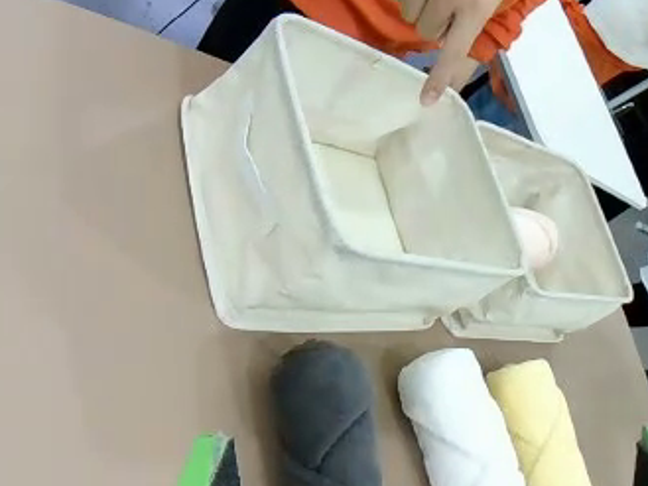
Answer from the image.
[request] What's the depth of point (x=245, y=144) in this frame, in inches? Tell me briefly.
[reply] The estimated depth of point (x=245, y=144) from the camera is 22.0 in.
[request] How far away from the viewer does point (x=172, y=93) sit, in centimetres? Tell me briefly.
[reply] Seen from the camera, point (x=172, y=93) lies at a depth of 63.1 cm.
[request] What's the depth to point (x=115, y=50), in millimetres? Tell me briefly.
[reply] Point (x=115, y=50) appears at a camera distance of 602 mm.
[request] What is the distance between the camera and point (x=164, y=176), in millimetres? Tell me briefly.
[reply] The distance between the lens and point (x=164, y=176) is 583 mm.
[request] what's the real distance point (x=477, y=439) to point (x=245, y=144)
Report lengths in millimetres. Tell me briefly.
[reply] The vector from point (x=477, y=439) to point (x=245, y=144) has a length of 322 mm.
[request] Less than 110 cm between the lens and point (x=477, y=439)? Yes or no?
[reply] yes
